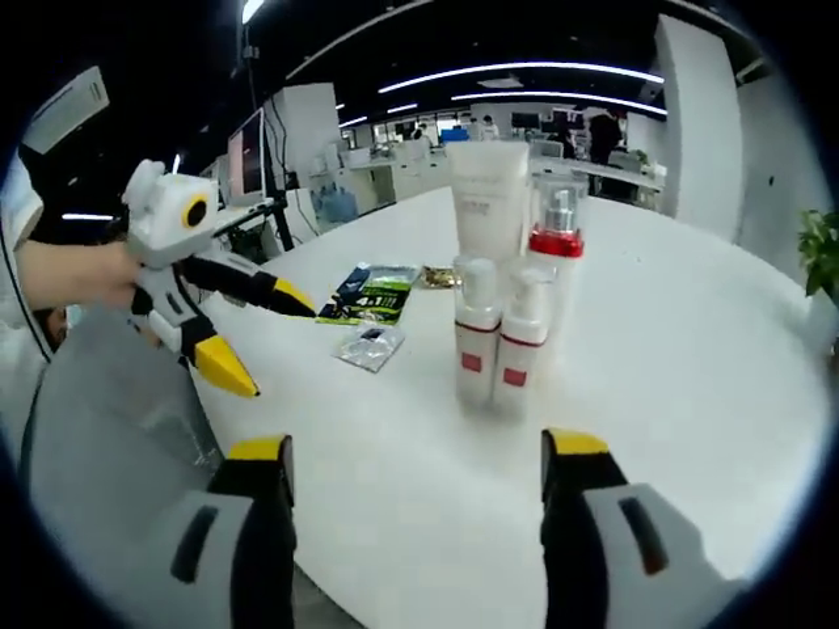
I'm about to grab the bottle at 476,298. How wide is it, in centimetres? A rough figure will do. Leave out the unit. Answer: 3
